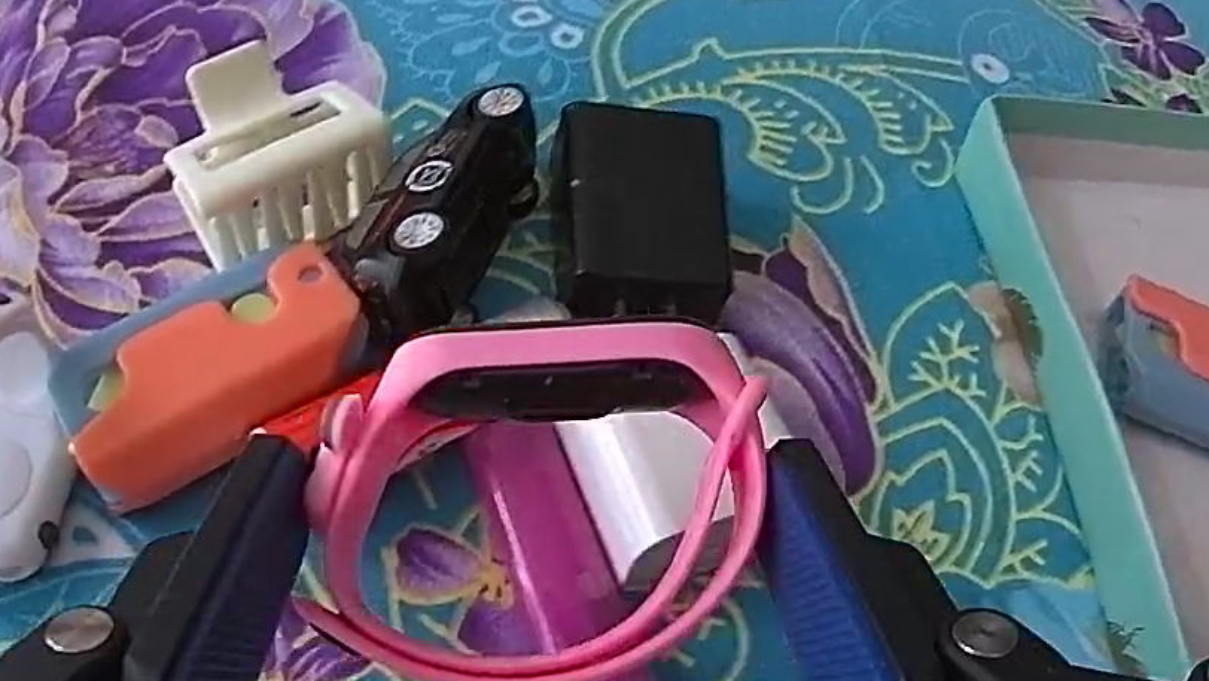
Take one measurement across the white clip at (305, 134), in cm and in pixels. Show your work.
Physical size ≈ 5.2 cm
Endpoints: (172, 173), (382, 113)
Size in the image = √((382 − 172)² + (173 − 113)²) = 218 px
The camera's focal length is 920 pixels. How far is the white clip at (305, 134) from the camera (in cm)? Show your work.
Distance from the camera = focal length × physical size / size in the image = 920 × 5.2 / 218 = 21.9 cm
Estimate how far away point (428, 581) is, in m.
0.169
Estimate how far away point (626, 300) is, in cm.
20.4
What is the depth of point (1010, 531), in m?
0.182
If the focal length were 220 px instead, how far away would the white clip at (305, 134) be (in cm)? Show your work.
Distance from the camera = focal length × physical size / size in the image = 220 × 5.2 / 218 = 5.2 cm
